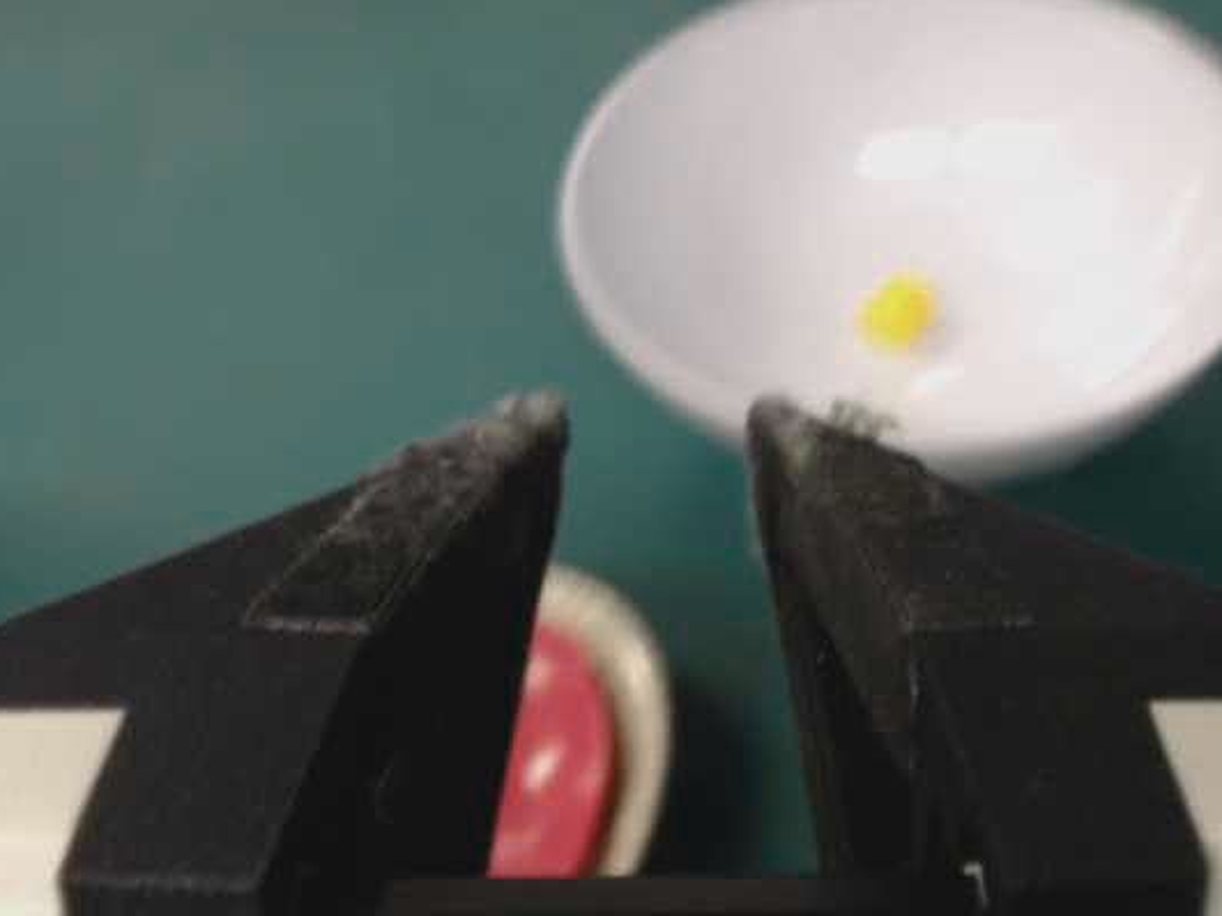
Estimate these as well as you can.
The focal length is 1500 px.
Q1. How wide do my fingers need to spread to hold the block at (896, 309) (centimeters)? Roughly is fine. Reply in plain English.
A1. The physical width of the block at (896, 309) comes out to 2 centimeters.

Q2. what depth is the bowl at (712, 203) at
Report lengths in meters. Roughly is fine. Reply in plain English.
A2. The camera is separated from the bowl at (712, 203) by 0.37 meters.

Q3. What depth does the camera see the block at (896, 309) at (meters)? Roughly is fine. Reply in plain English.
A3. The distance between the lens and the block at (896, 309) is 0.35 meters.

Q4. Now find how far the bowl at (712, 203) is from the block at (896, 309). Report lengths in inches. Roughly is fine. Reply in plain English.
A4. The block at (896, 309) and the bowl at (712, 203) sit about 2 inches from each other.

